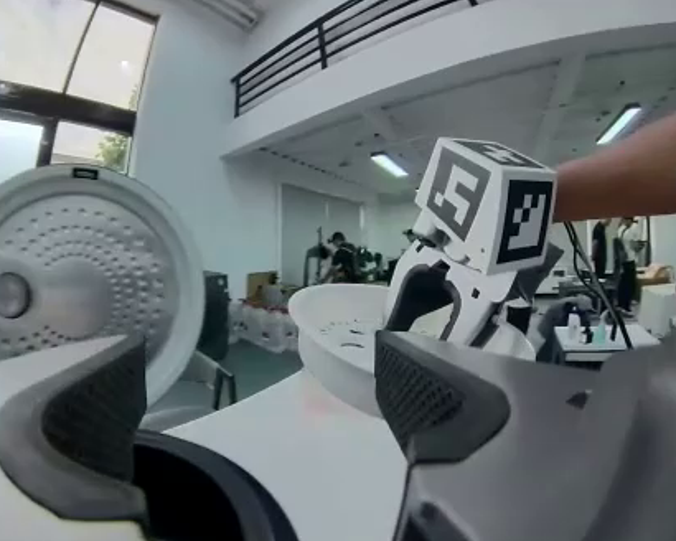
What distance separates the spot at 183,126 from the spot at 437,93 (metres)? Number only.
3.310
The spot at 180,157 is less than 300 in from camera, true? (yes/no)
Yes.
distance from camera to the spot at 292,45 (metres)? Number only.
2.605
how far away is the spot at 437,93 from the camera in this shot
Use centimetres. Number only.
240.4
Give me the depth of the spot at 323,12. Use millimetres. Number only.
2280
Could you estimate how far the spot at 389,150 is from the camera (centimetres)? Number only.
423.1
